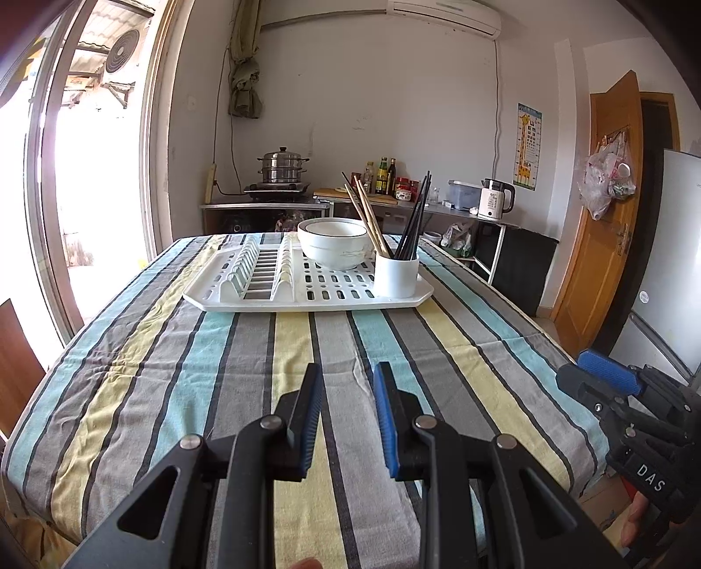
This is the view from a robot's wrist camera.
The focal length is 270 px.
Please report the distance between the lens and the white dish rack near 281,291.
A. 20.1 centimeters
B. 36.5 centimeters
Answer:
B
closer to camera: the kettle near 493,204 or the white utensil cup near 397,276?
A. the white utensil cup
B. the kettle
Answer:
A
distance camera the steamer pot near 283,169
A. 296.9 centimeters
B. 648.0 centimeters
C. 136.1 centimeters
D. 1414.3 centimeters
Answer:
C
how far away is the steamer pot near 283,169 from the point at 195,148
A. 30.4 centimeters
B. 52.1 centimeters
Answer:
B
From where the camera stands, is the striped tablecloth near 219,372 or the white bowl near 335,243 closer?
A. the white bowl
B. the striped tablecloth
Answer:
B
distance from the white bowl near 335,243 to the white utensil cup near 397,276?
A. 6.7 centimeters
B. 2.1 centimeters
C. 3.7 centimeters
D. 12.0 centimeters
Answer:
D
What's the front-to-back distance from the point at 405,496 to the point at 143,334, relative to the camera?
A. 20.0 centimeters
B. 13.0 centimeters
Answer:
B
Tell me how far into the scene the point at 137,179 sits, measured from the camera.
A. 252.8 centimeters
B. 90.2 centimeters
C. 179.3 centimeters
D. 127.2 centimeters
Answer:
B
